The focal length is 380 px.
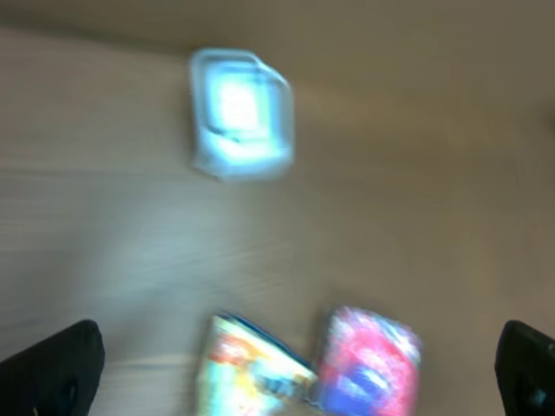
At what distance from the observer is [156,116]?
45.6 centimetres

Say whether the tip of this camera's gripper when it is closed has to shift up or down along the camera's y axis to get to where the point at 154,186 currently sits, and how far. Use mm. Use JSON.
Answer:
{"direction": "up", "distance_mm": 59}

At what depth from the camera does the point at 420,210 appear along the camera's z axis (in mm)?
608

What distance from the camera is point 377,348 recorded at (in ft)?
1.490

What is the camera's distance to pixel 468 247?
2.102 feet

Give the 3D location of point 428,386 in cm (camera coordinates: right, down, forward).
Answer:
(22.7, 26.8, 55.0)

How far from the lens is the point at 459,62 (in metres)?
0.607

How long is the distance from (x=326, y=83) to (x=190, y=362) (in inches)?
16.91

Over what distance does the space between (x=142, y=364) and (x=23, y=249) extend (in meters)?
0.167

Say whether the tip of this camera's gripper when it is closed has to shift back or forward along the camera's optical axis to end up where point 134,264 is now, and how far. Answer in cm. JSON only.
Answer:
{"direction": "forward", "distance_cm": 32.1}

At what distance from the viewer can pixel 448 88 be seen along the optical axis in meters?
0.676

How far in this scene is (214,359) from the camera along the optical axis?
1.302 ft

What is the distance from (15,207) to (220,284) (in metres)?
0.224

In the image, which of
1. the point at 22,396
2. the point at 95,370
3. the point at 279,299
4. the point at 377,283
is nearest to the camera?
the point at 22,396

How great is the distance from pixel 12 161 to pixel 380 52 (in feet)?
1.626

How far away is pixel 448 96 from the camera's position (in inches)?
27.16

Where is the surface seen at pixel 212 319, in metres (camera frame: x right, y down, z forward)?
(-0.075, 0.130, 0.439)

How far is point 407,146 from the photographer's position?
623mm

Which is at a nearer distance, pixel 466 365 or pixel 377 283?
pixel 377 283

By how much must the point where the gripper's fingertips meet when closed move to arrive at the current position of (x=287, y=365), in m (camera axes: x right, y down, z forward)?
(0.009, 0.154, 0.350)

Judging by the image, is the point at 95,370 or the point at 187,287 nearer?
the point at 95,370

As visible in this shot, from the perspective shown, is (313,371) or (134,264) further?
(313,371)

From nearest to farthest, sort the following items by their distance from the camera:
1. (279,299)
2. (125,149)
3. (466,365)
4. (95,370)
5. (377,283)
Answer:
(95,370) < (125,149) < (279,299) < (377,283) < (466,365)

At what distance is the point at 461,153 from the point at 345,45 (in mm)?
310

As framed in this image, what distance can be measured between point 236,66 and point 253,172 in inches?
5.31

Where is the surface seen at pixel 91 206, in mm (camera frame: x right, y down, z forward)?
(-198, -2, 409)

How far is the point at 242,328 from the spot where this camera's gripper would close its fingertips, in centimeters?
34.8
